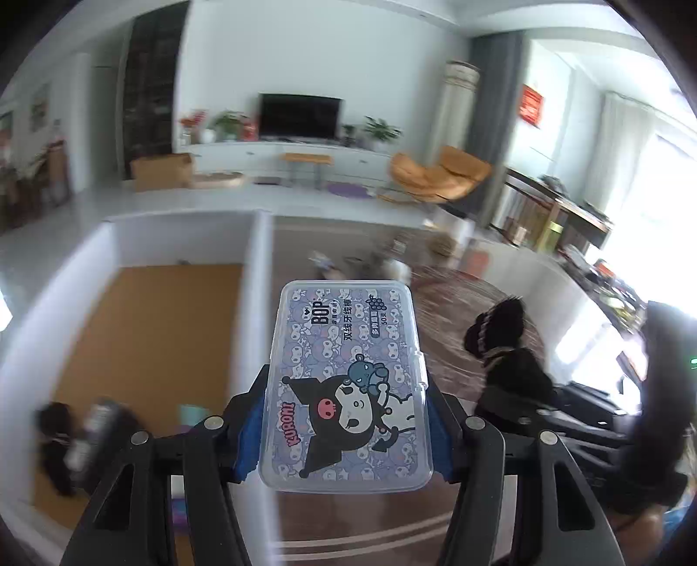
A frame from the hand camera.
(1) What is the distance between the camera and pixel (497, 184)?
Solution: 218.6 centimeters
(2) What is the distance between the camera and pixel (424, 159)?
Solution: 276.4 centimeters
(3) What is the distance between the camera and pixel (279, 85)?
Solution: 212.0 centimeters
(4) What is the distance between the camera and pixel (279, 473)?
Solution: 7.8 centimeters
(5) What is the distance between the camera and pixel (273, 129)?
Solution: 244.3 centimeters
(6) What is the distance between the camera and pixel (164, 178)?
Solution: 210.0 centimeters
